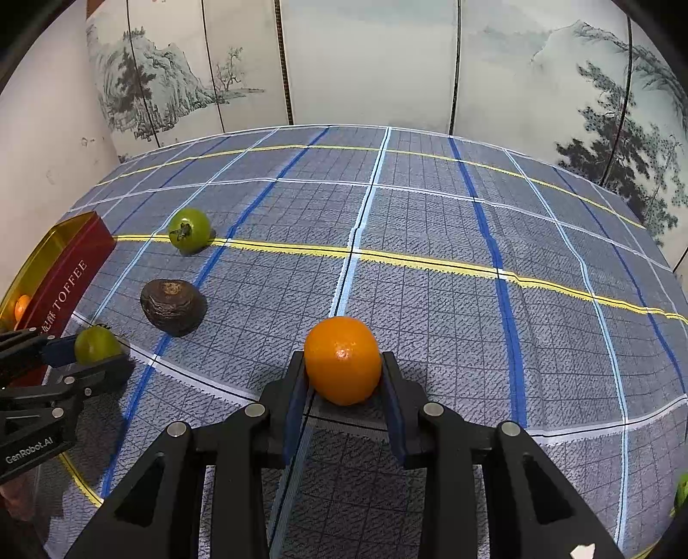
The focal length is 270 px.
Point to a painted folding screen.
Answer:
(366, 60)

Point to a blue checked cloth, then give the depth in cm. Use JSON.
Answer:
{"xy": [430, 224], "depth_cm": 20.2}

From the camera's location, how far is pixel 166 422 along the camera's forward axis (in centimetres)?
10.9

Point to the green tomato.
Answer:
[96, 343]

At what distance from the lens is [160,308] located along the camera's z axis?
0.124m

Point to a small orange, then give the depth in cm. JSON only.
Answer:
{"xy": [343, 359], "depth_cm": 10.0}

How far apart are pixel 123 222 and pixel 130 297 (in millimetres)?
176

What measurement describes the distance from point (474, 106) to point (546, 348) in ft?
2.366

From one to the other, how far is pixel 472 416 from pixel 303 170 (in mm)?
284

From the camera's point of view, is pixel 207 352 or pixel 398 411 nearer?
pixel 398 411

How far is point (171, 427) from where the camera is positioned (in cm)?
6.1

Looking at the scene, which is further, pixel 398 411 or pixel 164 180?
pixel 164 180

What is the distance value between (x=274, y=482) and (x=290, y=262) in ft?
0.448

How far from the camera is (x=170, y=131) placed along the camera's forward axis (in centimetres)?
98.1

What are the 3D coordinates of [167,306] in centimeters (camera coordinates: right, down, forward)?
(-9.9, 0.8, 12.7)

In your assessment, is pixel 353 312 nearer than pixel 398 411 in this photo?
No

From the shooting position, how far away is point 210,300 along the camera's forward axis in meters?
0.162

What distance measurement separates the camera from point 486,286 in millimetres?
158

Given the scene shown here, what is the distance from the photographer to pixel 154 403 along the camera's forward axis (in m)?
0.115

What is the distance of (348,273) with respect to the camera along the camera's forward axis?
17.0 cm

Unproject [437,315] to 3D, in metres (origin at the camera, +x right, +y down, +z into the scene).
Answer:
(0.056, 0.014, 0.146)
